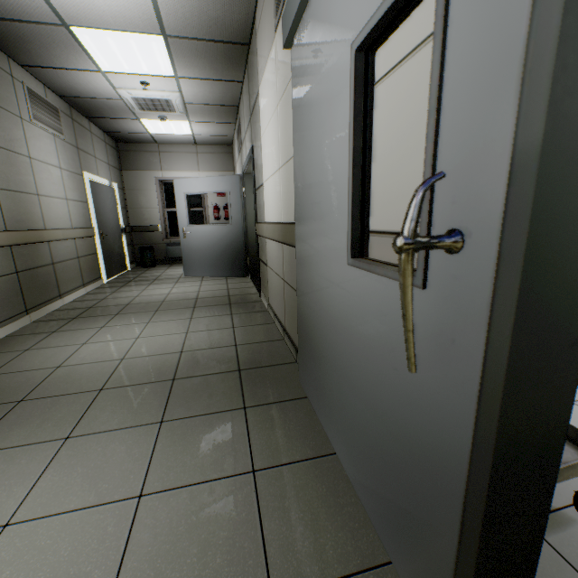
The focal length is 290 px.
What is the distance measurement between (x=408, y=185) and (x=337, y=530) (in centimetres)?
127

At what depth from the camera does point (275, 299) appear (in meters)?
3.29

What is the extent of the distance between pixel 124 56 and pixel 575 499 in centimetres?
568

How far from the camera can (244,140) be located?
5172 mm

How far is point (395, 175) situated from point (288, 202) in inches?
58.6

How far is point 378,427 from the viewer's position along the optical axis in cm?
101

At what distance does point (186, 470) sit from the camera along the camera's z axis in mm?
1398

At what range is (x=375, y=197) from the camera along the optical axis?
3.46 ft

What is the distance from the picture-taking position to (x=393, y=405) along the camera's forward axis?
0.91m

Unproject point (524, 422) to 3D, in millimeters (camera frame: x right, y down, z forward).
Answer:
(532, 301, 653)

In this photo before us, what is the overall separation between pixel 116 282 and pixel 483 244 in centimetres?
688

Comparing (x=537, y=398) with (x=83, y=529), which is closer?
(x=537, y=398)

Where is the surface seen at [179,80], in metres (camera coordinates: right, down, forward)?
(-1.69, -3.20, 4.45)

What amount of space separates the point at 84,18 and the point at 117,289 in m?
3.87

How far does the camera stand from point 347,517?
116 centimetres

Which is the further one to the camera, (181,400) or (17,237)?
(17,237)

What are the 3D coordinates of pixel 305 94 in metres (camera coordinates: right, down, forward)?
(0.09, -0.99, 1.48)

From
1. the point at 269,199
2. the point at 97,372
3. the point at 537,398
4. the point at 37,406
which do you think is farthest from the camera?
the point at 269,199

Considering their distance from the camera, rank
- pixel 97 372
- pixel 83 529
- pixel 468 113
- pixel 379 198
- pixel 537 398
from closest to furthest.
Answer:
pixel 468 113, pixel 537 398, pixel 379 198, pixel 83 529, pixel 97 372

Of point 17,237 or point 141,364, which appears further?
point 17,237

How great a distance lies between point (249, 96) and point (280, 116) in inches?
85.1

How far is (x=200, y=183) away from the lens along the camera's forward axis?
5801mm

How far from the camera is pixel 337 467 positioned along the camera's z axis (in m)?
1.39
